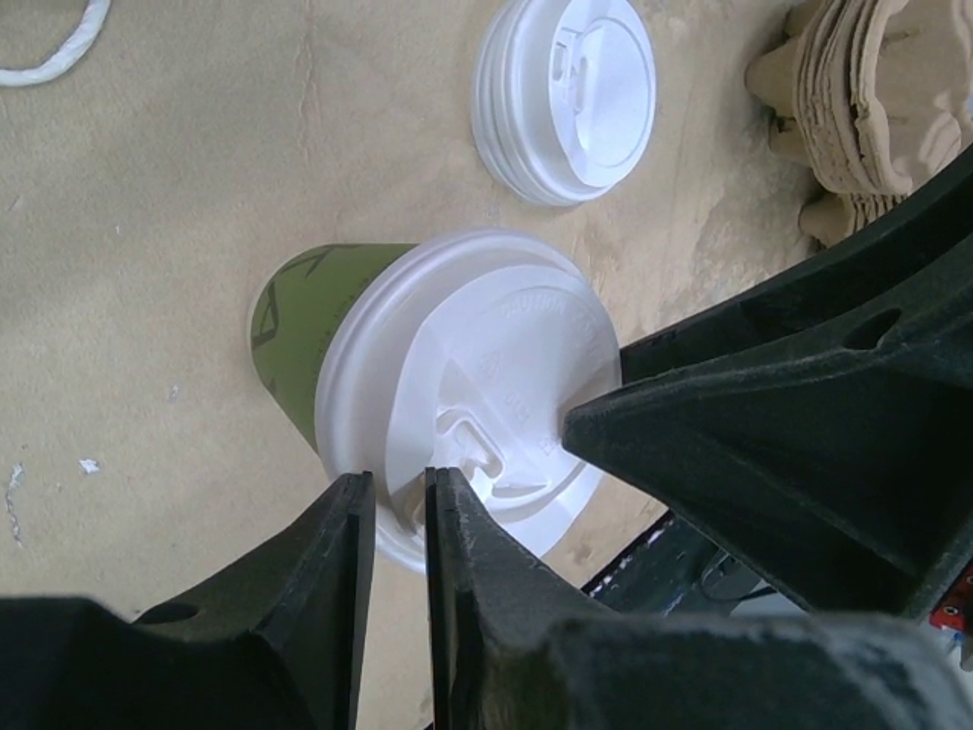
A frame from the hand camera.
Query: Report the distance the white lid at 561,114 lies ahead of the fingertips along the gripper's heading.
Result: 15.9 centimeters
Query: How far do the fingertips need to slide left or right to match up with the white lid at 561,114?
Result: right 5.6 centimeters
